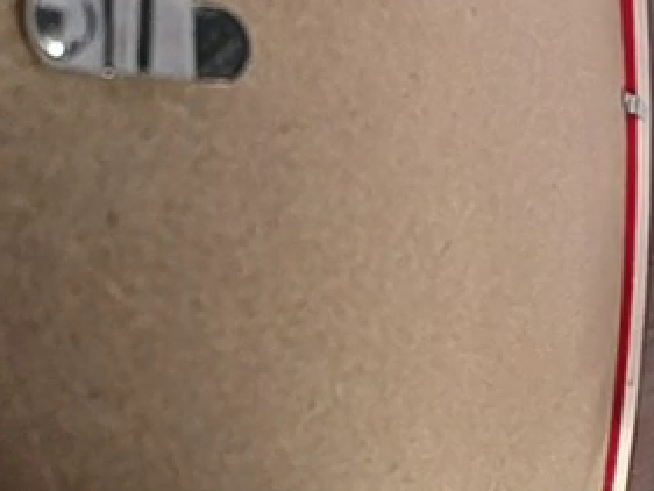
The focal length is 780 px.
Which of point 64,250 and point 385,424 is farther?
point 385,424

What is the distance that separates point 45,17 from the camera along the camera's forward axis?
0.209ft

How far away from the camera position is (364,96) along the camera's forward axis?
0.109 meters

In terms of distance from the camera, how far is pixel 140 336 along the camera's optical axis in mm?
75

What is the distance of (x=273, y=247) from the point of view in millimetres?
92

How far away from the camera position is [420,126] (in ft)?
0.403

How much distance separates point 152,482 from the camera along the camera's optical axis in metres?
0.076

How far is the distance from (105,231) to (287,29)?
0.037 metres

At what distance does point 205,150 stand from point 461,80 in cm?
6.9

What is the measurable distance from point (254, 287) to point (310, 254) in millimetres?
12

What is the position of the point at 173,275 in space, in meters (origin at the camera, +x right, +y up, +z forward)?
(-0.016, -0.003, 0.079)

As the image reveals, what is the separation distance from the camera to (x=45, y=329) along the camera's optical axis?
6.5 centimetres

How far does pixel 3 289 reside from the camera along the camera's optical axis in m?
0.061

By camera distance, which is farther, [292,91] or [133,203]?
[292,91]

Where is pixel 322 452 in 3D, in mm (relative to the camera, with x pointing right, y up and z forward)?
(0, -28, 103)

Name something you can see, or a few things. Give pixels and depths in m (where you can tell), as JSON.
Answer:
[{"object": "metal hanger", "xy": [136, 29]}, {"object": "board", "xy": [287, 361], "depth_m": 0.095}]
